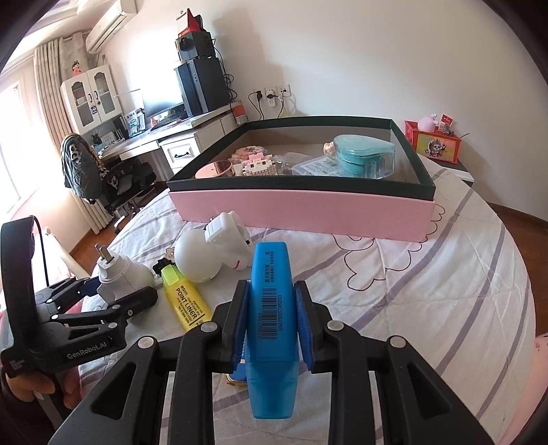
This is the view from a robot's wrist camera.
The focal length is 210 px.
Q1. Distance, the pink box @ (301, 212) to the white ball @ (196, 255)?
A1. 9.8 cm

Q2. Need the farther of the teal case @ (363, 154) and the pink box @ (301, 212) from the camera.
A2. the pink box

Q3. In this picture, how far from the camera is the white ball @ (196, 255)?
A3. 16.2 cm

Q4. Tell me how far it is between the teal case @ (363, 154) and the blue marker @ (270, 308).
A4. 14.4 cm

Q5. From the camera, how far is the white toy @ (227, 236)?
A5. 15.5 cm

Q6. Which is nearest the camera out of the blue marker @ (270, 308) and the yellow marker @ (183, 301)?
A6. the blue marker

